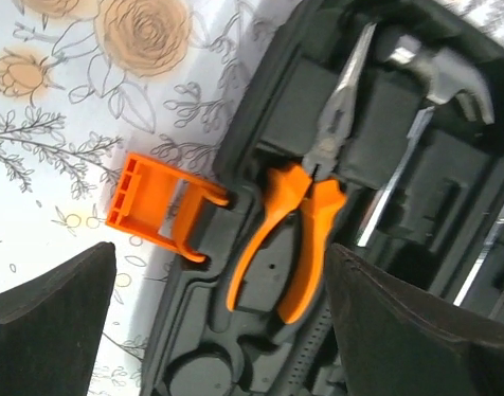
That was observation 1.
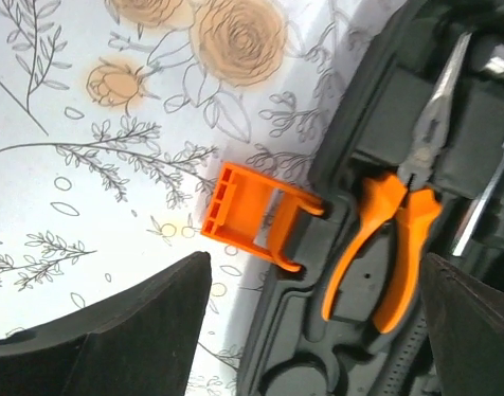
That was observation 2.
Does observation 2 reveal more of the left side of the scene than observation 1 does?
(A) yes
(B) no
A
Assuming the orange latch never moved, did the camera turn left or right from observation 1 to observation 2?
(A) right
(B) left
B
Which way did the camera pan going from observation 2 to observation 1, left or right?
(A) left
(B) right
B
